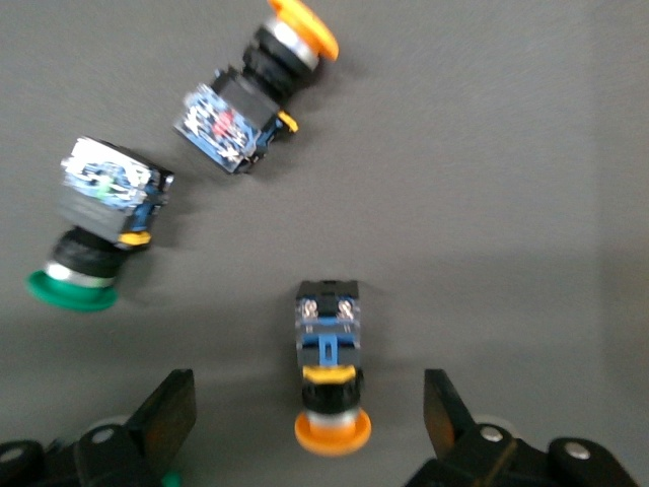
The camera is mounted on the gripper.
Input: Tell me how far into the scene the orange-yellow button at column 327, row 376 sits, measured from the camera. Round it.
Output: ~18 centimetres.
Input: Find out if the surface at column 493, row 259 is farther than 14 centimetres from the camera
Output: Yes.
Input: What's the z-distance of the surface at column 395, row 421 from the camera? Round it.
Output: ~22 centimetres.
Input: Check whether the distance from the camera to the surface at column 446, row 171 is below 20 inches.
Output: Yes.
